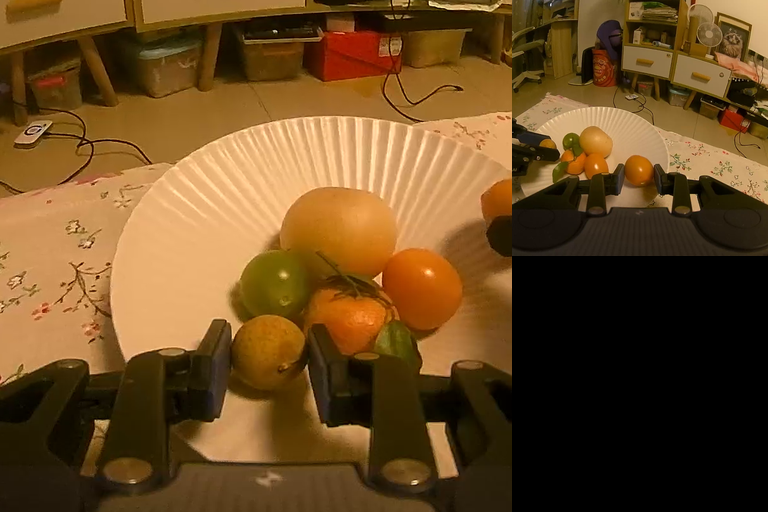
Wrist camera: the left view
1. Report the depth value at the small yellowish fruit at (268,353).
About 14.5 cm.
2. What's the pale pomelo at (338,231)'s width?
About 5.2 cm.
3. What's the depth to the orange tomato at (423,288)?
About 18.8 cm.
